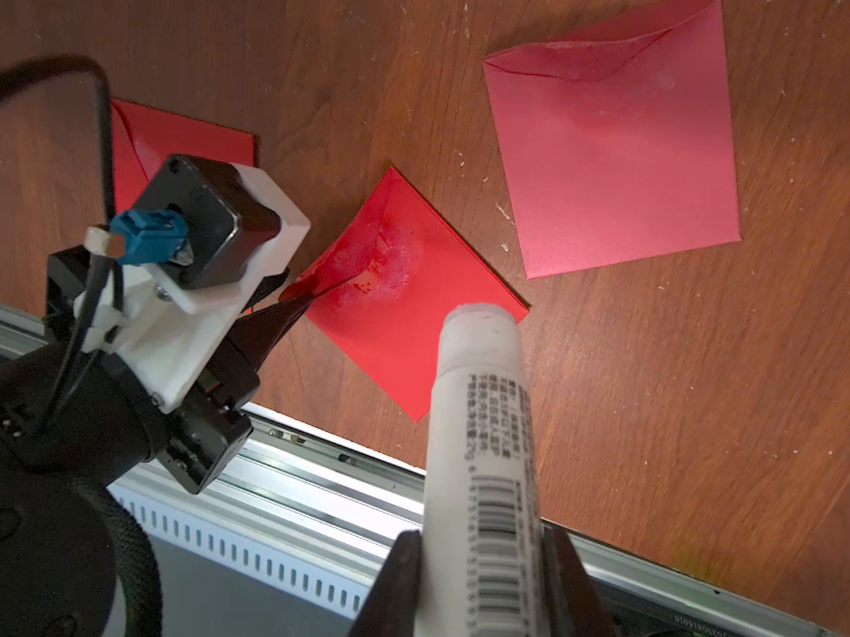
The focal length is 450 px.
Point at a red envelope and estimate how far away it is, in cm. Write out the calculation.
Location: (610, 101)
Opposite edges: (501, 153), (730, 111)
Span in the image = sqrt((730 - 501)^2 + (153 - 111)^2) = 233 px
Actual span: about 10.7 cm
Distance from the camera = focal length * actual span / span in the image = 450 * 10.7 / 233 = 20.7 cm
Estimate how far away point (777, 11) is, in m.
0.191
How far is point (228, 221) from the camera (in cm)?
15.9
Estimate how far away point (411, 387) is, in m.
0.285
